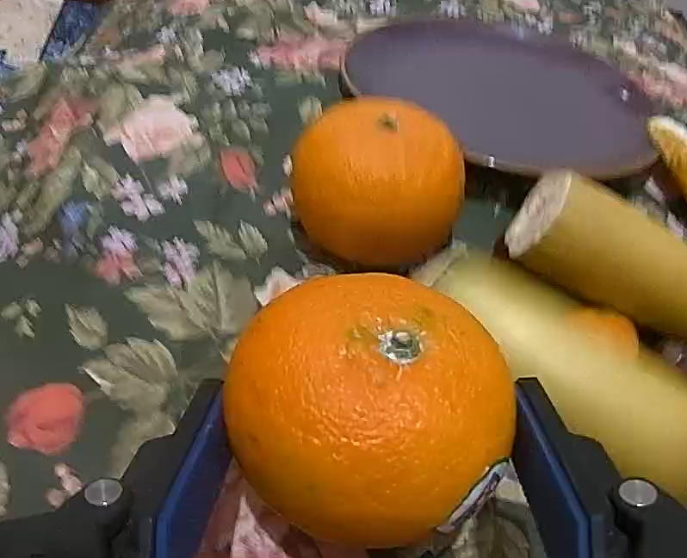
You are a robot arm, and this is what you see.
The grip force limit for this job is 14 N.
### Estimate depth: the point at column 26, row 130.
0.269 metres

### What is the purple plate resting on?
A floral tablecloth.

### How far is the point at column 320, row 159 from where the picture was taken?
0.179 metres

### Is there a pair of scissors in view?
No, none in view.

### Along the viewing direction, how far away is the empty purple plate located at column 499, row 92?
0.298 metres

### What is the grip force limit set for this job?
14 N.

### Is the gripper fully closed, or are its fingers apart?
The gripper's fingers are apart, with an orange fruit between them.

